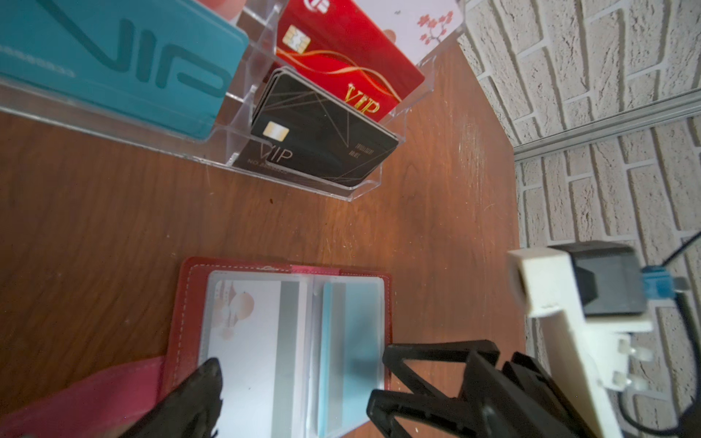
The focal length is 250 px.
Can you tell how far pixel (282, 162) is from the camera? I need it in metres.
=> 0.144m
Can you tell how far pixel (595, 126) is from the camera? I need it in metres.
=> 0.572m
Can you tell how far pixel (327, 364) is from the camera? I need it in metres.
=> 0.156m
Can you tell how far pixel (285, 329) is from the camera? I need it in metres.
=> 0.140m
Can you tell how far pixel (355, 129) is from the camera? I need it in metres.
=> 0.140m
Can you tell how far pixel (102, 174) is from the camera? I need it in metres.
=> 0.101m
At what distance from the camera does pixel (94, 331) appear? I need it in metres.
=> 0.094m
